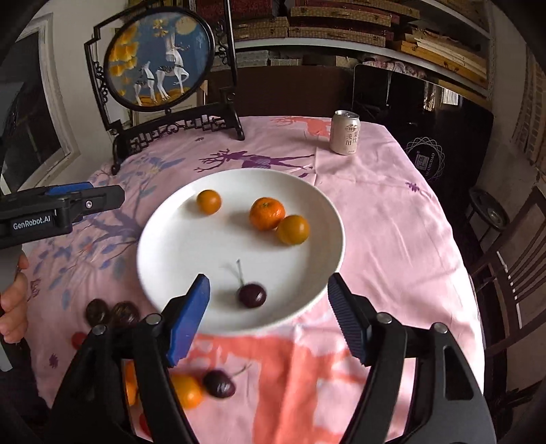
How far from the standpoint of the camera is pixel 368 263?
0.23 metres

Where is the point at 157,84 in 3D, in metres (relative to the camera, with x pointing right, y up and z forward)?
(-0.292, 0.359, 0.400)

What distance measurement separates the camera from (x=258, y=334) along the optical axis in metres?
0.19

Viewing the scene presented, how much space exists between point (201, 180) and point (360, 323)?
0.31 m

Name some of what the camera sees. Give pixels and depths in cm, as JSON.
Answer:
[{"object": "green stem scar", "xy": [266, 204], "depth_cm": 26.0}, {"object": "small orange fruit", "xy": [186, 389], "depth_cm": 12.6}, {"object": "desk", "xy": [392, 239], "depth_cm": 25.3}, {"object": "thin stem", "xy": [240, 274], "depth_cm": 23.3}]

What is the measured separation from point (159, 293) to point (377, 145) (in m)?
0.54

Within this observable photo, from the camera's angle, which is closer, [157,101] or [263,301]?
[263,301]

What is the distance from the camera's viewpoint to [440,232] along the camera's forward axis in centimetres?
24.5

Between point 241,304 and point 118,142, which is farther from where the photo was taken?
point 118,142

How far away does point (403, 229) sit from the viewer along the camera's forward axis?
0.26 meters

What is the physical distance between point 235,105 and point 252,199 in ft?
3.43

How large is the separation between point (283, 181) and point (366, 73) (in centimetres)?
92.9

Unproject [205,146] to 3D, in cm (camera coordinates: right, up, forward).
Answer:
(-16.3, 19.2, 48.7)

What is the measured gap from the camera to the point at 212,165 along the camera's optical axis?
0.41 m

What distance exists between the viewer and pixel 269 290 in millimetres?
218

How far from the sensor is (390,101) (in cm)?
81.7

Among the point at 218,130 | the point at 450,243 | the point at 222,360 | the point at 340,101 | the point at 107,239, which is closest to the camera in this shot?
the point at 222,360

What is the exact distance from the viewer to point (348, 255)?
0.24m
